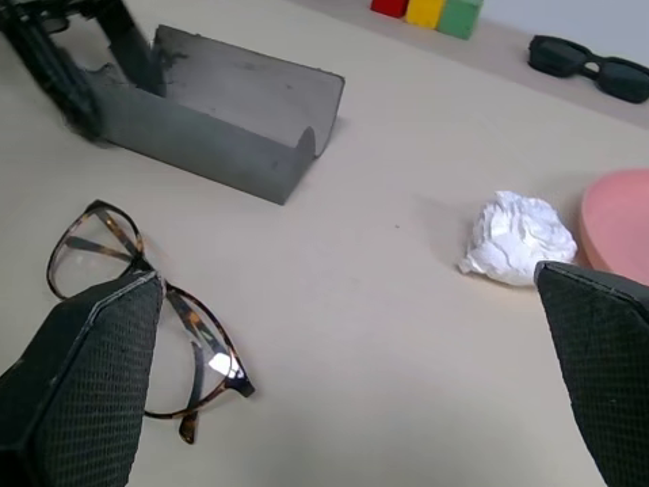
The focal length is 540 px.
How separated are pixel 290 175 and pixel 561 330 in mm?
233

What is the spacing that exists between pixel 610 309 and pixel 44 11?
0.333 m

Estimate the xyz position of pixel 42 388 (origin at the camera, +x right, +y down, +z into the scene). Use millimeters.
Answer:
(-32, 17, 60)

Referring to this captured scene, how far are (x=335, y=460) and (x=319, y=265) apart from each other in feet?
0.361

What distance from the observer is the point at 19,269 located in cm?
24.2

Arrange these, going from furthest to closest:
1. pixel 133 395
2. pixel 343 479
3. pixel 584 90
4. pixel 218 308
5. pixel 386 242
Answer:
pixel 584 90, pixel 386 242, pixel 218 308, pixel 343 479, pixel 133 395

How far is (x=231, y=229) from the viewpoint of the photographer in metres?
0.293

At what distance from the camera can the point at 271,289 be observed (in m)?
0.264

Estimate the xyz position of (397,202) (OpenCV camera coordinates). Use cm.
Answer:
(4.7, -2.6, 34.8)

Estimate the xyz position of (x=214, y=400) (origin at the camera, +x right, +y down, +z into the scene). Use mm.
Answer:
(-43, 63, 210)

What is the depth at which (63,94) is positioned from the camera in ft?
0.995

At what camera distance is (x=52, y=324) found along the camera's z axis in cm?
7.0

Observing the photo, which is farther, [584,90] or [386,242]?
[584,90]

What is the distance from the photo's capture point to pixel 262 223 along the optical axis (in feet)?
0.994

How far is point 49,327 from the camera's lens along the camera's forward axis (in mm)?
70

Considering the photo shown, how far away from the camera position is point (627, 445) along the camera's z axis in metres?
0.075

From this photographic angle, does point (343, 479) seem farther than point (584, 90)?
No

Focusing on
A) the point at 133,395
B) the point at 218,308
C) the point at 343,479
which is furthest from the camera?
the point at 218,308

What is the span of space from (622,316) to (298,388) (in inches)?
6.41

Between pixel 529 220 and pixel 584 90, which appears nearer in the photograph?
pixel 529 220

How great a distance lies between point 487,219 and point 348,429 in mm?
148

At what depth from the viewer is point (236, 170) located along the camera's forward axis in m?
0.316

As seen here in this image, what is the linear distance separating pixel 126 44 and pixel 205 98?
6.5 centimetres
